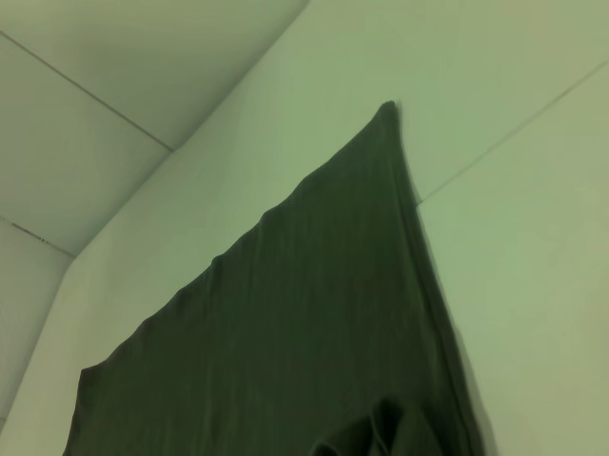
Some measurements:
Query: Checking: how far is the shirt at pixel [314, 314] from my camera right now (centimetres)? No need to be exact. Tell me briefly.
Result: Maybe 41 centimetres.
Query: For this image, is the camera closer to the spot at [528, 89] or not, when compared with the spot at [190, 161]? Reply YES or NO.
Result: YES
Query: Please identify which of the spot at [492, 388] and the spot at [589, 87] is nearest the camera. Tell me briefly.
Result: The closer one is the spot at [492, 388].
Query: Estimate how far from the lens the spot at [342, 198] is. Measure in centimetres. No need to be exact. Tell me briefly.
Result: The camera is 47 centimetres from the spot at [342, 198].
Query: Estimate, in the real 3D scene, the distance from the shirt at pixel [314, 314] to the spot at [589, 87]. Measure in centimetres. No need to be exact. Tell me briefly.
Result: 23 centimetres
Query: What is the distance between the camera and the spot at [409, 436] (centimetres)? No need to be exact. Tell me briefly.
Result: Somewhere near 26 centimetres.
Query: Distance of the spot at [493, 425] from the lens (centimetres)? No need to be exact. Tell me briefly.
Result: That's 26 centimetres.
